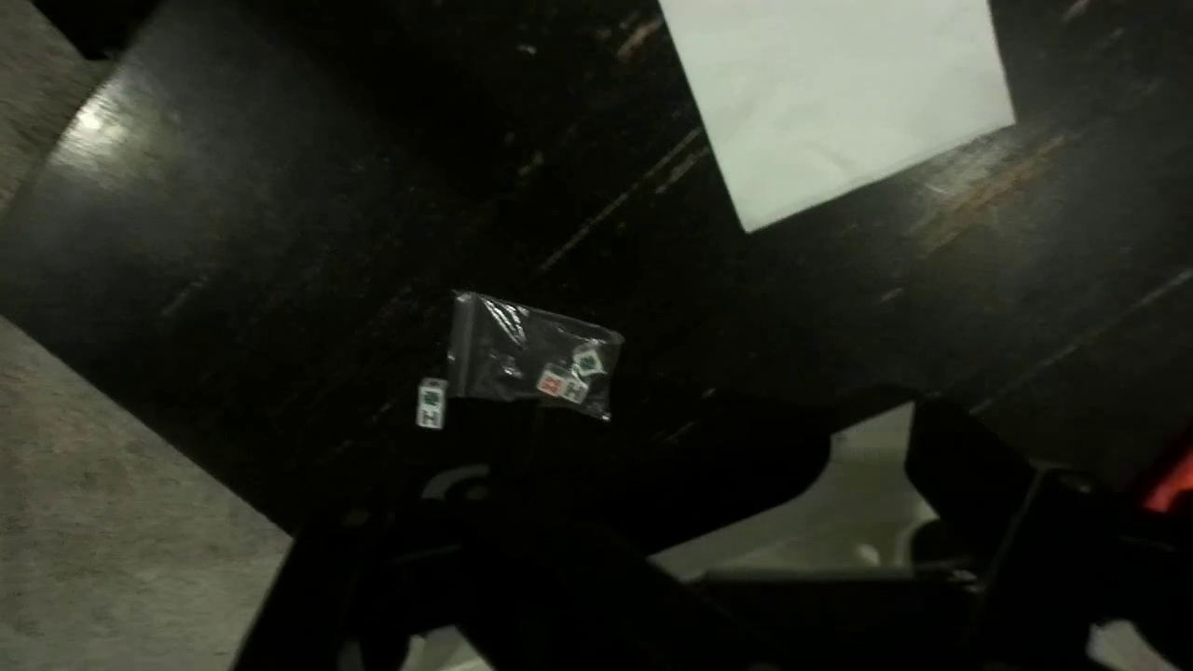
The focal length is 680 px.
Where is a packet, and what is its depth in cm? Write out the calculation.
Pixel: (537, 358)
Edge pixels: (449, 343), (614, 367)
Size in pixels = sqrt((614 - 449)^2 + (367 - 343)^2) = 167 px
Actual size ≈ 11.6 cm
Depth = focal length * actual size / size in pixels = 680 * 11.6 / 167 = 47.2 cm
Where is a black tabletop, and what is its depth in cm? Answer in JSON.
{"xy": [326, 232], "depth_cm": 45.3}
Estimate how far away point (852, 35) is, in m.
0.389
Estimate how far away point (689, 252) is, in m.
0.444
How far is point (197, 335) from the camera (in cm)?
49.0
